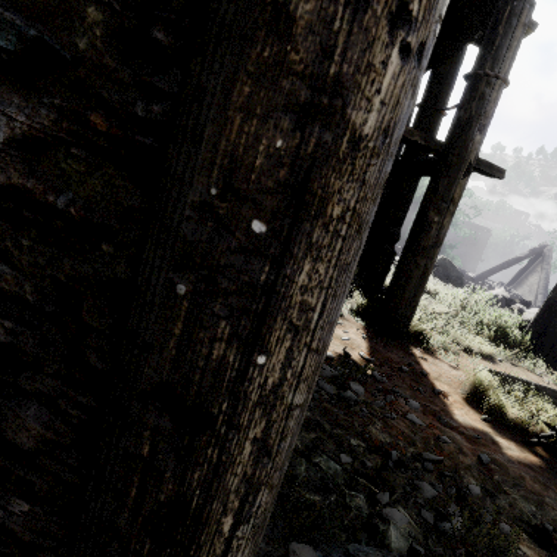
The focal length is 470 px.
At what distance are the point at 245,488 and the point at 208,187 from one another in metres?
0.71

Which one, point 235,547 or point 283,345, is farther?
point 235,547

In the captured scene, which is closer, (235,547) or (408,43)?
(408,43)

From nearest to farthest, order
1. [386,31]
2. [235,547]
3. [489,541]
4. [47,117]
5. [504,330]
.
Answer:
[386,31]
[47,117]
[235,547]
[489,541]
[504,330]

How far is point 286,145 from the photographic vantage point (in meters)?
0.95

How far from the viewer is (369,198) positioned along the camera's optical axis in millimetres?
1099

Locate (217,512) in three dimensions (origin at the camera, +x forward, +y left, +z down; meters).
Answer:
(1.08, 0.15, 0.55)

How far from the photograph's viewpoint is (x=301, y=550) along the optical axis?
89.4 inches

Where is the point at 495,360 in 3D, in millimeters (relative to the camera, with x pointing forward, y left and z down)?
(7397, -3187, 1237)

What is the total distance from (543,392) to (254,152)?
5.42 metres

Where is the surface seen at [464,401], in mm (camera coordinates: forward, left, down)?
(4994, -1861, 1263)

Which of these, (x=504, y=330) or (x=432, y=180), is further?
(x=504, y=330)

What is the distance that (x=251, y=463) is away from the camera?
1103 mm

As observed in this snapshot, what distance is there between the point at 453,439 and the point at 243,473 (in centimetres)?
332

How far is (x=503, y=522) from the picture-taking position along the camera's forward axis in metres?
3.25

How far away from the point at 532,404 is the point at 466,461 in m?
1.78

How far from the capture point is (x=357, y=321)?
655 cm

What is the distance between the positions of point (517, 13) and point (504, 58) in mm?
473

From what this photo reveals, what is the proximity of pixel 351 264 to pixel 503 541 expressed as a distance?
2.73 m

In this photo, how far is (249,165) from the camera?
96 centimetres

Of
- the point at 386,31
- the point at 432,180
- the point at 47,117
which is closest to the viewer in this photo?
the point at 386,31

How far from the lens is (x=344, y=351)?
4.91 meters

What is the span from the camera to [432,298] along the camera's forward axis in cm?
1133
